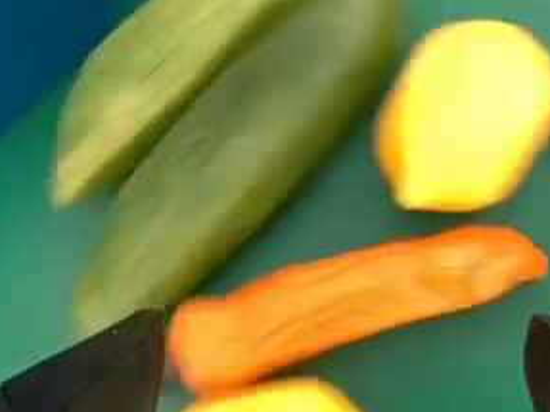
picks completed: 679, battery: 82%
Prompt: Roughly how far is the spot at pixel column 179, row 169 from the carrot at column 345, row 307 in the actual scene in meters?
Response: Close to 0.068 m.

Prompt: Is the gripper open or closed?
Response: It's open.

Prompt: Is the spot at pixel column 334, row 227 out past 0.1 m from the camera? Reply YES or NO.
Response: YES

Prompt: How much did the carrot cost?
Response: Can't tell from the photo.

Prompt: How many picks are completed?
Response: 679 picks have been completed.

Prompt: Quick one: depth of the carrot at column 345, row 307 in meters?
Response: The depth is 0.178 m.

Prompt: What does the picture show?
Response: Two long green vegetables, an orange carrot and two yellow items lie on a green surface, with dark gripper fingers at the edges.

